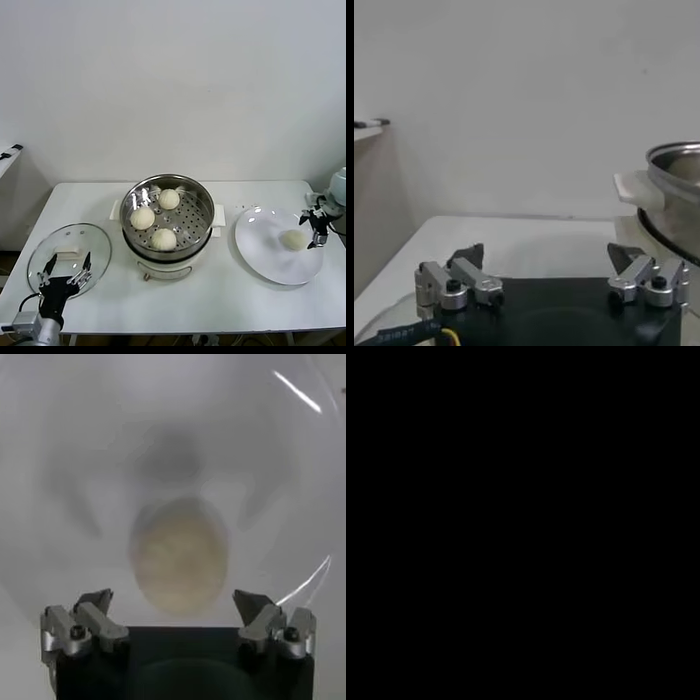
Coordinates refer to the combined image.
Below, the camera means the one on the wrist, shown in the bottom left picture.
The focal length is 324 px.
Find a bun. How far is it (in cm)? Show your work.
Position in the image: (180, 554)
Endpoints: (145, 598), (218, 520)
Span in pixels = sqrt((218 - 145)^2 + (598 - 520)^2) = 107 px
Actual span: about 9.5 cm
Distance = focal length * actual span / span in pixels = 324 * 9.5 / 107 = 28.8 cm
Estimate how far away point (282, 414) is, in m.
0.290
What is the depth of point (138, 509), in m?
0.284
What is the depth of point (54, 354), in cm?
25.9
